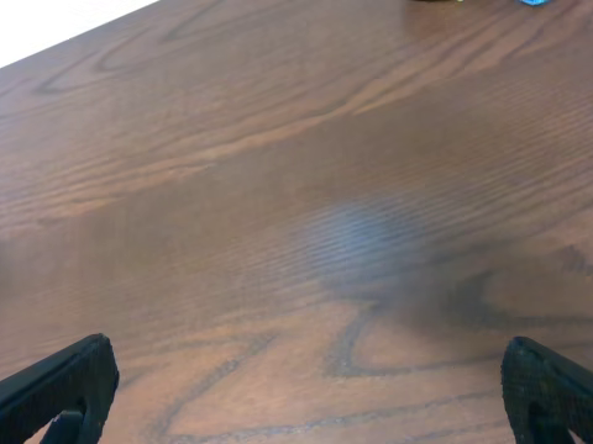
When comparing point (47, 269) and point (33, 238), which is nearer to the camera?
point (47, 269)

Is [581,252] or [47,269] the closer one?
[581,252]

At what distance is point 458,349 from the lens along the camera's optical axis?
0.257 meters

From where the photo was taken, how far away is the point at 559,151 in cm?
30.2

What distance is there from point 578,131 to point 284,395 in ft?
0.976

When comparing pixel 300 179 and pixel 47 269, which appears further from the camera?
pixel 47 269

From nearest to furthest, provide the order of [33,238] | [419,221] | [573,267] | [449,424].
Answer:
[449,424] < [573,267] < [419,221] < [33,238]

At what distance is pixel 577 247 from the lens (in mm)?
266

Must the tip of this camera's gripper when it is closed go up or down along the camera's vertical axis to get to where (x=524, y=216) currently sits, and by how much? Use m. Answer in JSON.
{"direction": "up", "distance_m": 0.038}

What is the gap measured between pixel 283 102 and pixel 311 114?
3.7cm

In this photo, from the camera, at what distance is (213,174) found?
15.37 inches

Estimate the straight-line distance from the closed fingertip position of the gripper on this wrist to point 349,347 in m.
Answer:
0.193

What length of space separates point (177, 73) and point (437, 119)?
0.317 metres

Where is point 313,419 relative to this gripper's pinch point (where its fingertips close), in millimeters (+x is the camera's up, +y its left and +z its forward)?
(-95, -10, 167)

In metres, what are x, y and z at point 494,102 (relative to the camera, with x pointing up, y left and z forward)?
(0.103, -0.170, 0.340)

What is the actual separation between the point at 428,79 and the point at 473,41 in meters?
0.062

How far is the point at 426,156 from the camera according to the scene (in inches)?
13.11

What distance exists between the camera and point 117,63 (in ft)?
1.758

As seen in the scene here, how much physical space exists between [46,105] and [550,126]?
1.919ft

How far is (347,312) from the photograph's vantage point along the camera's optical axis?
28.9 cm

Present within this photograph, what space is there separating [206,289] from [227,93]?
8.96 inches

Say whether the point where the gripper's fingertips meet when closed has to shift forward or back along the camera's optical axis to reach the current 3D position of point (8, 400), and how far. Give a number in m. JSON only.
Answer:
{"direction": "back", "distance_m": 0.031}

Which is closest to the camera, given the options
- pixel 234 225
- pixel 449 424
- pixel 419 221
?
pixel 449 424

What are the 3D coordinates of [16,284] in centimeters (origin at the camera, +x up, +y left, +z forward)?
(-6.1, 27.4, 39.4)

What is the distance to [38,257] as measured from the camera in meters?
0.404

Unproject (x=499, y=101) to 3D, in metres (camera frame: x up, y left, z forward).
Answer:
(0.103, -0.174, 0.339)

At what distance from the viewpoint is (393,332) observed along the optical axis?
274 mm
